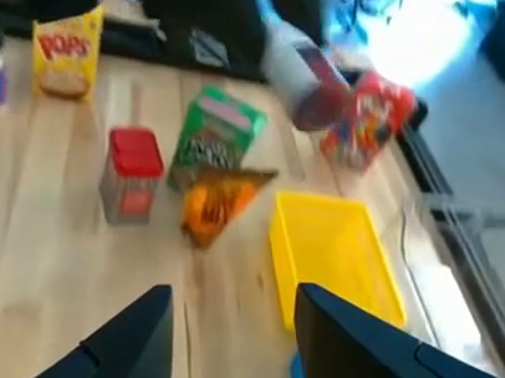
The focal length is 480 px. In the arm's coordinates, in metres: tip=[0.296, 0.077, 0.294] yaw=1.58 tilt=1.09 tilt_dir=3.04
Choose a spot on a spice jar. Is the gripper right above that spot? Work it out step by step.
Spice jar: at (134, 159)
Spot straight below the gripper: below the image
Error right in the image: about -0.030 m
Error up in the image: about 0.294 m
Image right, in the arm's axes = (cos(yaw), sin(yaw)) = (cos(1.58), sin(1.58)) = (-0.009, 1.000)
Image up, in the arm's axes = (-sin(yaw), cos(yaw)) = (-1.000, -0.009)
Move = error right * image right + error up * image up = -0.030 * (-0.009, 1.000) + 0.294 * (-1.000, -0.009) = (-0.294, -0.033) m
Goal = tip + move = (0.296, 0.077) + (-0.294, -0.033) = (0.002, 0.044) m
Distance to move = sqrt((-0.294)^2 + (-0.033)^2) = 0.296 m
Lined up (within 0.02 m)? 0.296 >= 0.02, so no
